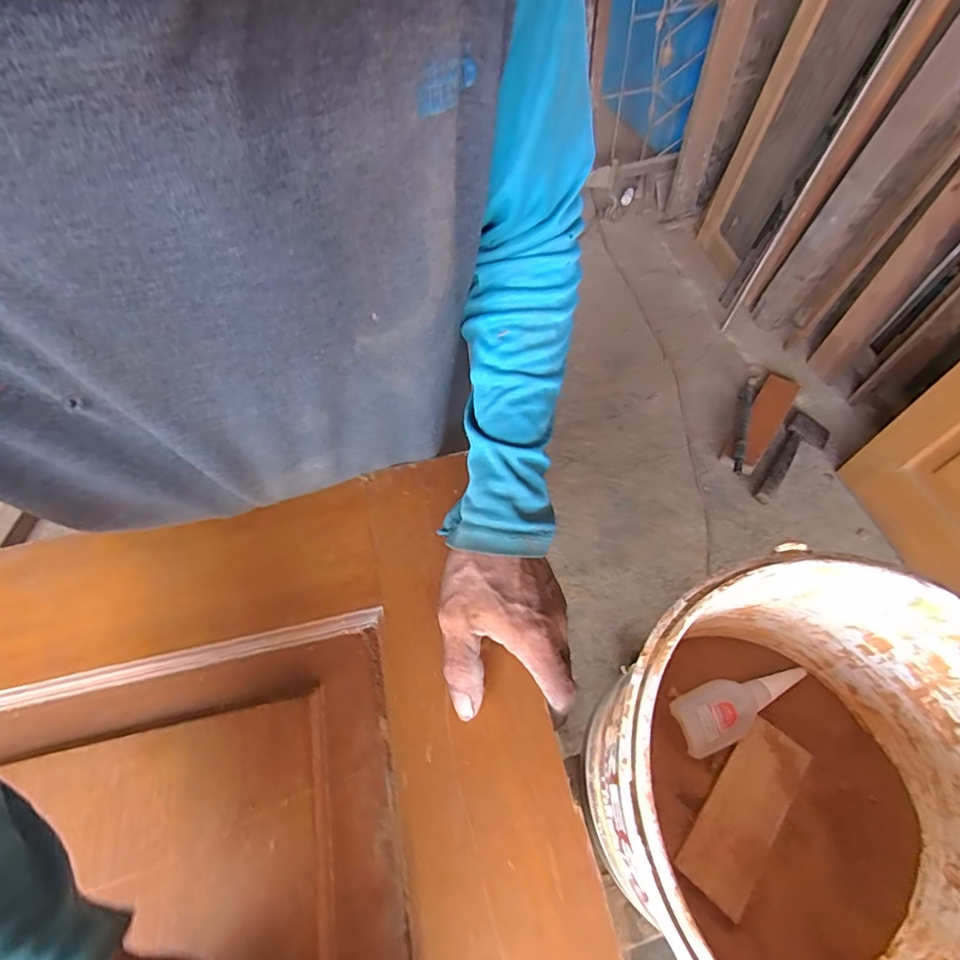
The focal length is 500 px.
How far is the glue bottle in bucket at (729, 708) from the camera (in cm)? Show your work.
Edge pixels: (681, 731), (807, 673)
True size ≈ 8.6 cm
Size in pixels = √((807 - 681)² + (731 - 673)²) = 139 px
Distance = focal length × true size / size in pixels = 500 × 8.6 / 139 = 30.9 cm
